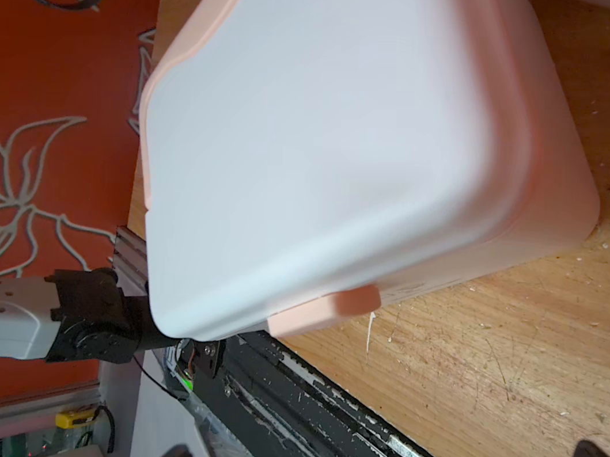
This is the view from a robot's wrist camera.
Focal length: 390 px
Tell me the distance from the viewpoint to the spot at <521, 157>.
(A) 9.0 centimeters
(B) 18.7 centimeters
(A) 9.0 centimeters
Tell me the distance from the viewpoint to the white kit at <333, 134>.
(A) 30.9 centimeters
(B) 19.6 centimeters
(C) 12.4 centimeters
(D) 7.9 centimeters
(C) 12.4 centimeters
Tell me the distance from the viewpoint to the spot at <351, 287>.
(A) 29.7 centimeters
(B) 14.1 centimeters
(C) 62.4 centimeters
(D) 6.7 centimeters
(B) 14.1 centimeters
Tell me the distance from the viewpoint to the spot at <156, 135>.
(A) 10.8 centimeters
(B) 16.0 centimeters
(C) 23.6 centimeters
(C) 23.6 centimeters
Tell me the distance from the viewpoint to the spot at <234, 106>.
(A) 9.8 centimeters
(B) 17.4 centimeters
(B) 17.4 centimeters
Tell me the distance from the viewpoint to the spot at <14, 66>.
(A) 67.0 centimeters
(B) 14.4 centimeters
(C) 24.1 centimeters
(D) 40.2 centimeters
(A) 67.0 centimeters
